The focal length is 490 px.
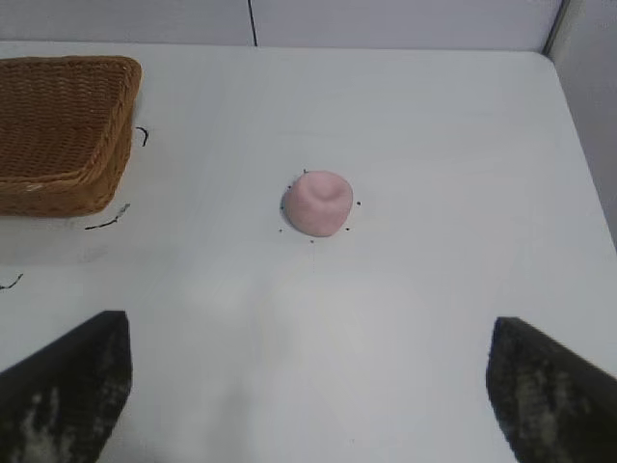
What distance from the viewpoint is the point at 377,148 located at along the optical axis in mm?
546

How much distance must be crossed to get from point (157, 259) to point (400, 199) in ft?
0.793

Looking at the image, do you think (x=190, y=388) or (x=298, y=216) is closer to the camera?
(x=190, y=388)

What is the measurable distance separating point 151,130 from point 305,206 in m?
0.232

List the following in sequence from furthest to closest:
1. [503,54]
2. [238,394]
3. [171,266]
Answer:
[503,54]
[171,266]
[238,394]

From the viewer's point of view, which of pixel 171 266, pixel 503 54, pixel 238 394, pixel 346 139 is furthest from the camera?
pixel 503 54

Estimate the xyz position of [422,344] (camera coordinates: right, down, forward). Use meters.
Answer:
(0.089, 0.100, 0.399)

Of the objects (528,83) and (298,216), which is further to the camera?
(528,83)

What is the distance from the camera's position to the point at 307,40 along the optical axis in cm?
66.6

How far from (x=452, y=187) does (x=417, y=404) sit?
0.228m

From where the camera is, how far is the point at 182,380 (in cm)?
38.4

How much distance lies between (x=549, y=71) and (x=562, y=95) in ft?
0.155

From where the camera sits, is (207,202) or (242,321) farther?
(207,202)

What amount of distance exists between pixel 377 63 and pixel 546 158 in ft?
0.802

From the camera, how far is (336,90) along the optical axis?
612 mm

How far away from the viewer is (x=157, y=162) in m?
0.536

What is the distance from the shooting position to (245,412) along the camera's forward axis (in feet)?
1.206

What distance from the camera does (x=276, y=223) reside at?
480 mm

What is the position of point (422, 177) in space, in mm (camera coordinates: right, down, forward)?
(116, -45, 515)

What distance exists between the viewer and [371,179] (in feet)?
1.691

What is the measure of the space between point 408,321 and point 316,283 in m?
0.085

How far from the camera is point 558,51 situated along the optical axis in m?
0.625

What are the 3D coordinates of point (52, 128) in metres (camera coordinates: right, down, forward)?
(-0.291, -0.104, 0.561)
